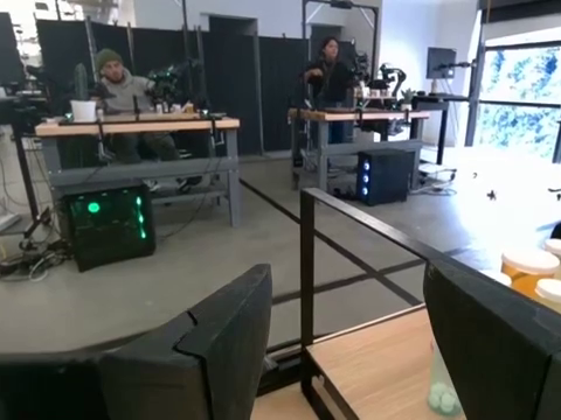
Between the grey concrete floor at 63,306 and the computer tower at 108,224, the distance is 57 centimetres.
The depth of the grey workbench at 136,174 is 244 centimetres.
Measured from the camera, the seated person at 122,95 is 252 centimetres away.
The camera sees point 96,103 at a depth of 244 centimetres.
The depth of the grey concrete floor at 63,306 is 198 centimetres.
The camera is separated from the computer tower at 108,224 by 238 centimetres.
The distance from the camera to point 388,175 is 315 centimetres.
Along the camera's viewing axis, point 436,181 is 359 centimetres out.
